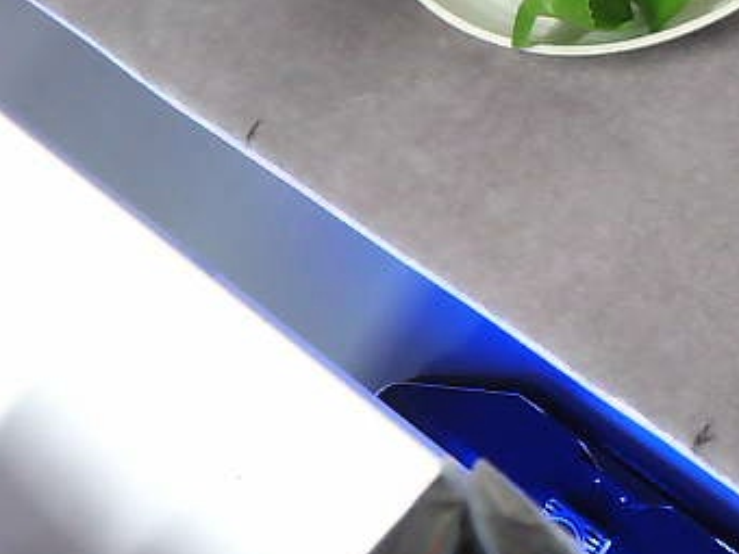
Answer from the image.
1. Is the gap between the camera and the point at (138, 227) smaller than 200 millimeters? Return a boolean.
false
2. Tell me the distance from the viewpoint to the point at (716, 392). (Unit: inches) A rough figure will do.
12 inches
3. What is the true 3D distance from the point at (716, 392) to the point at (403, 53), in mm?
182 millimeters
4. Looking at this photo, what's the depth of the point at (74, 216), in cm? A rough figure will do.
45 centimeters
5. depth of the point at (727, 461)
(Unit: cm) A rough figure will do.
31 centimeters
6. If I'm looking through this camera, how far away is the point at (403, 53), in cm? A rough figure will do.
40 centimeters
